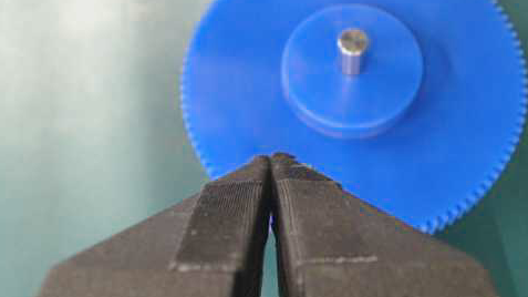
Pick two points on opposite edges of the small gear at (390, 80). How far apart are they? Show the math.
Actual size ≈ 14.4 cm
Edges: (194, 31), (525, 115)
Apparent size = √((525 − 194)² + (115 − 31)²) = 341 px
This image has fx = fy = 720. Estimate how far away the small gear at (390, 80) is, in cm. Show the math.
Depth = focal length × actual size / apparent size = 720 × 14.4 / 341 = 30.4 cm
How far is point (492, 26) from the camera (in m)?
0.307
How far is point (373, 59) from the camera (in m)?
0.295
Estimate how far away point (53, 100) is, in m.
0.365
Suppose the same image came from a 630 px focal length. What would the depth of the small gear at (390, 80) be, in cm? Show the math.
Depth = focal length × actual size / apparent size = 630 × 14.4 / 341 = 26.6 cm
